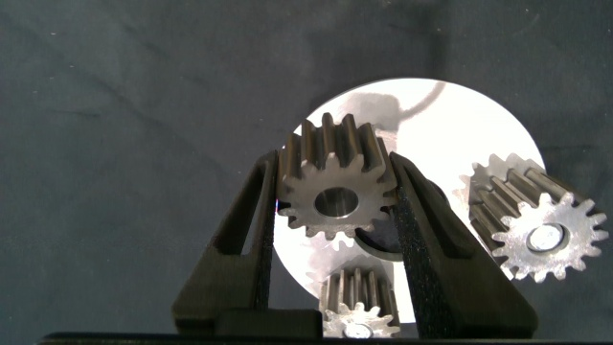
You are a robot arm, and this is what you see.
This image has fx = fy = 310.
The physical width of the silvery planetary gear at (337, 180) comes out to 4.0 centimeters.
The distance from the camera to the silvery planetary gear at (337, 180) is 10.3 centimeters.
